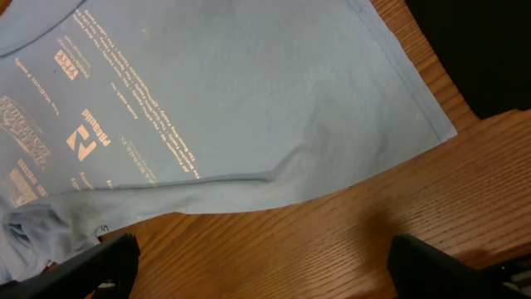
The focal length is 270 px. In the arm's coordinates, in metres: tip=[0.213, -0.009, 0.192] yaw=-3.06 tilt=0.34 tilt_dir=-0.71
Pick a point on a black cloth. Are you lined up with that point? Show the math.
Black cloth: at (476, 30)
Spot straight below the gripper: (310, 146)
Gap right in the picture ≈ 0.137 m
Gap up in the picture ≈ 0.109 m
Picture right, in the arm's axes = (cos(yaw), sin(yaw)) = (cos(-3.06), sin(-3.06)) = (-0.997, -0.082)
Picture up, in the arm's axes = (-sin(yaw), cos(yaw)) = (0.082, -0.997)
Move = gap right * picture right + gap up * picture up = 0.137 * (-0.997, -0.082) + 0.109 * (0.082, -0.997) = (-0.128, -0.120) m
Goal = tip + move = (0.213, -0.009) + (-0.128, -0.120) = (0.085, -0.129) m
Length of the move = sqrt((-0.128)^2 + (-0.120)^2) = 0.175 m
Lined up (within 0.02 m)? 0.175 >= 0.02, so no
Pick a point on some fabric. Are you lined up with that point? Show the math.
Fabric: at (191, 106)
Spot straight below the gripper: (310, 146)
Gap right in the picture ≈ -0.139 m
Gap up in the picture ≈ 0.041 m
Picture right, in the arm's axes = (cos(yaw), sin(yaw)) = (cos(-3.06), sin(-3.06)) = (-0.997, -0.082)
Picture up, in the arm's axes = (-sin(yaw), cos(yaw)) = (0.082, -0.997)
Move = gap right * picture right + gap up * picture up = -0.139 * (-0.997, -0.082) + 0.041 * (0.082, -0.997) = (0.142, -0.029) m
Goal = tip + move = (0.213, -0.009) + (0.142, -0.029) = (0.355, -0.038) m
Length of the move = sqrt(0.142^2 + (-0.029)^2) = 0.145 m
Lined up (within 0.02 m)? 0.145 >= 0.02, so no
